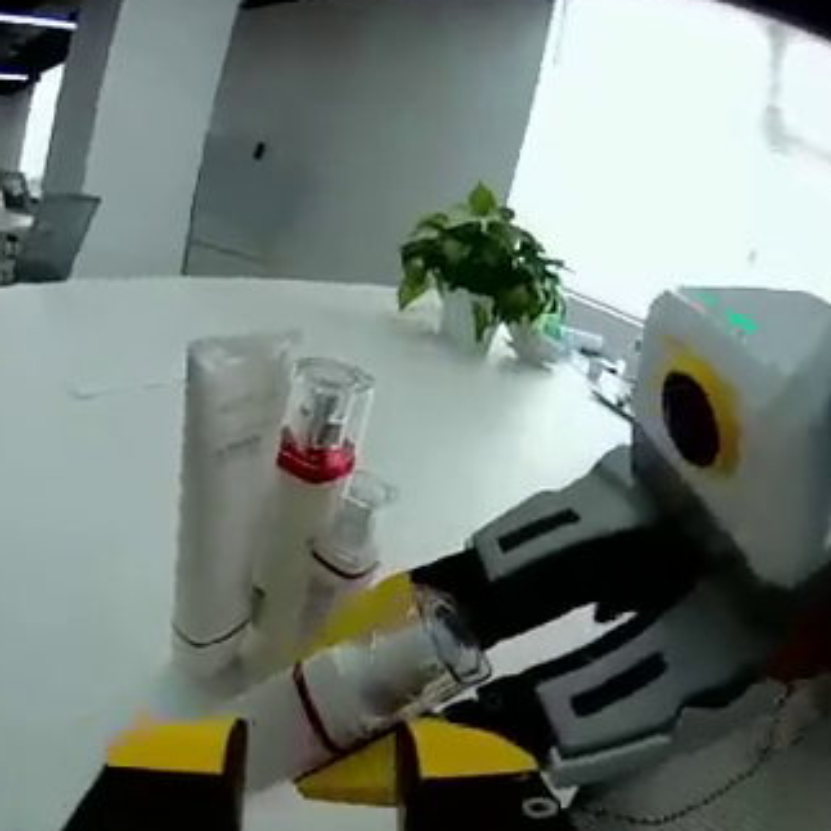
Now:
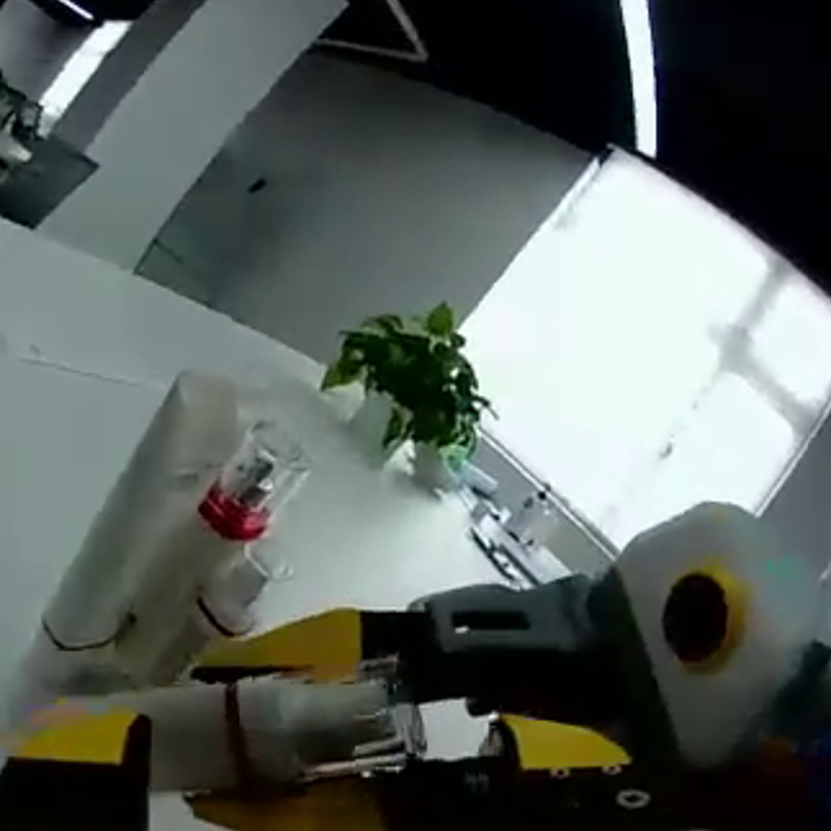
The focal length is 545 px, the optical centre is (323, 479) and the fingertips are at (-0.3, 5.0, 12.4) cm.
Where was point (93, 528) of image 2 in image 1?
[181, 525]
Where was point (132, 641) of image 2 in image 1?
[268, 615]
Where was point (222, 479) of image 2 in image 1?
[290, 430]
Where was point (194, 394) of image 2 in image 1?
[220, 361]
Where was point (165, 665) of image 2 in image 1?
[305, 629]
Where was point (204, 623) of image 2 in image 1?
[326, 575]
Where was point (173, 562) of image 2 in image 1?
[277, 525]
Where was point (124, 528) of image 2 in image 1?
[205, 515]
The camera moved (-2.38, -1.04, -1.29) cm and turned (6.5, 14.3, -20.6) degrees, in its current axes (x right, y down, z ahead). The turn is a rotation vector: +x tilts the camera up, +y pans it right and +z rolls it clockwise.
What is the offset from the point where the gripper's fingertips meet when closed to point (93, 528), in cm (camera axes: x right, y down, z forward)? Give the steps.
In image 1: (181, 525)
Lens distortion: too large to triangulate
Estimated depth: about 21.6 cm
Right of the camera: about -9.7 cm
Down from the camera: about 2.1 cm
Offset = (right, down, depth) - fingertips = (-9.7, 2.1, 21.6) - (-0.3, 5.0, 12.4) = (-9.4, -2.9, 9.2) cm
Between the fingers? no
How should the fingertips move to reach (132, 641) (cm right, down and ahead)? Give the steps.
In image 1: (268, 615)
Lens distortion: too large to triangulate
Estimated depth: about 27.8 cm
Right of the camera: about -10.5 cm
Down from the camera: about 9.0 cm
Offset = (right, down, depth) - fingertips = (-10.5, 9.0, 27.8) - (-0.3, 5.0, 12.4) = (-10.2, 4.0, 15.4) cm
Between the fingers? no
